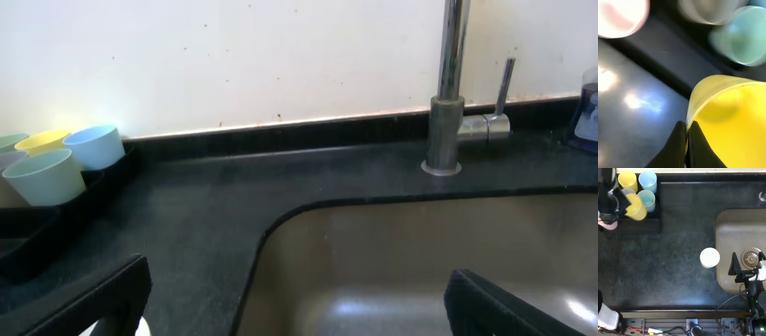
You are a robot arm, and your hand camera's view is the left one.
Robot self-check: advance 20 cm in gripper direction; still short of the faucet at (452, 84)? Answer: yes
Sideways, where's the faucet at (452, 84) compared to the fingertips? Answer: right by 7 in
